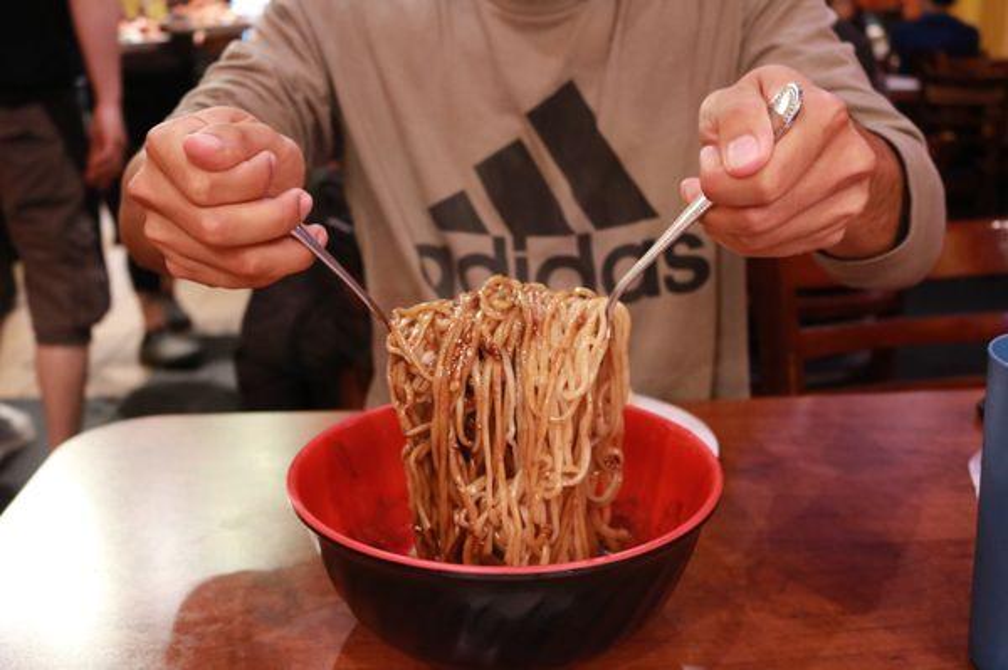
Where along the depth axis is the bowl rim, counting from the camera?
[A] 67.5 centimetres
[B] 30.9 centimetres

A

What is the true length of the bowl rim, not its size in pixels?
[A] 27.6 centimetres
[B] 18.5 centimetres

B

